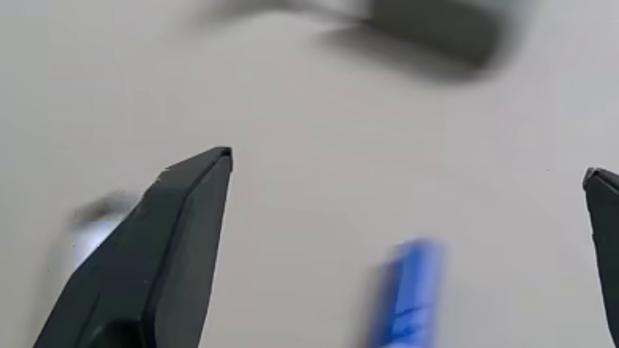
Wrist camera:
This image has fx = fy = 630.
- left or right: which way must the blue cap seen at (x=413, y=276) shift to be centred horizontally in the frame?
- left
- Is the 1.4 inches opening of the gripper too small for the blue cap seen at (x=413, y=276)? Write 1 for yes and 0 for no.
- 0
